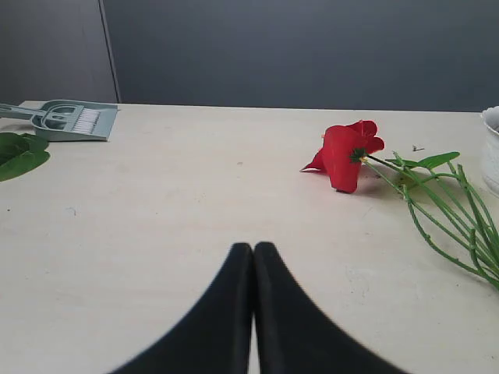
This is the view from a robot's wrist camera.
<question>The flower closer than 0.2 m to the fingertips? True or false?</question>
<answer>false</answer>
